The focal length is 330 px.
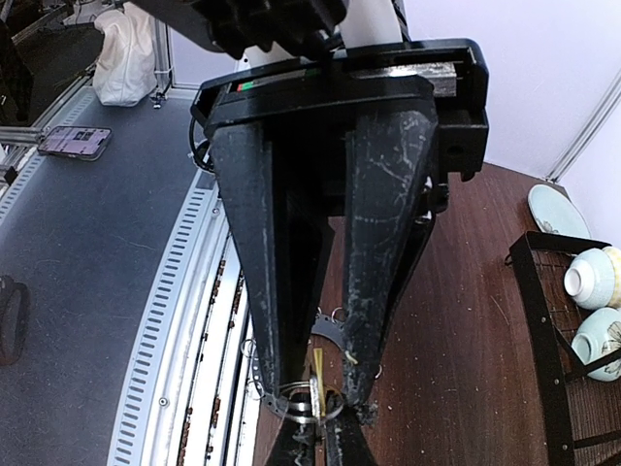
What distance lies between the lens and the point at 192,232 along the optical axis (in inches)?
17.56

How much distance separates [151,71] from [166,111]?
0.101 m

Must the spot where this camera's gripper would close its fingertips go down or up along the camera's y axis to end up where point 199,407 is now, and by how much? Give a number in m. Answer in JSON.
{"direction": "down", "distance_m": 0.143}

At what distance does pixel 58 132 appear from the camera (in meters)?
0.504

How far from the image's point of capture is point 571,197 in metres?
0.682

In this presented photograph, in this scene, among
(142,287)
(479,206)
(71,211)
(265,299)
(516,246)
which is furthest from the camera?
(479,206)

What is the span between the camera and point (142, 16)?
1.709 ft

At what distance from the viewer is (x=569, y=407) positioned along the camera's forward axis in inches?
11.73

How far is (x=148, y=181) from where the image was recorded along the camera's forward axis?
1.591ft

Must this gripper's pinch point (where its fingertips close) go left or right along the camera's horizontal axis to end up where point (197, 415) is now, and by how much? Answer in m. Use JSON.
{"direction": "left", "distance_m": 0.132}

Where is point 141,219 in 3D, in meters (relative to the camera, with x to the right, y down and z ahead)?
(-0.256, -0.015, 0.441)

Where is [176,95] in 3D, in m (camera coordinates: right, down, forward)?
(-0.299, -0.290, 0.629)

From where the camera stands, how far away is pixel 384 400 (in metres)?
0.355

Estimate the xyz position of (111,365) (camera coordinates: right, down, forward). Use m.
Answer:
(-0.242, 0.161, 0.318)

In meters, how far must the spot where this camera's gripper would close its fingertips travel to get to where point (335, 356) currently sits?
0.305

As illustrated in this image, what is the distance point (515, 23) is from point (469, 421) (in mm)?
686

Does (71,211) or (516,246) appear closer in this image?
(71,211)

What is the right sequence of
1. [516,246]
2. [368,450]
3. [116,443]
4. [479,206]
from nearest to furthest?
1. [368,450]
2. [116,443]
3. [516,246]
4. [479,206]

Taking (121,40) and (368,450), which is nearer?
(368,450)

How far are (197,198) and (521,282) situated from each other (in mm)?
533

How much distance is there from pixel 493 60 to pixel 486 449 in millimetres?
682

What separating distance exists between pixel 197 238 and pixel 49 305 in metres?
0.239

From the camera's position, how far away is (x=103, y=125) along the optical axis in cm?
54.6

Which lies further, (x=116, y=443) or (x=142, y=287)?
(x=142, y=287)

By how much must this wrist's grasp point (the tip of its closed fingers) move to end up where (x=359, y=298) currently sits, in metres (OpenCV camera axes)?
(0.009, -0.038, -0.015)

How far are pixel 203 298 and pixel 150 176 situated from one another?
238mm

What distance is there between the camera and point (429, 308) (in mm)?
438
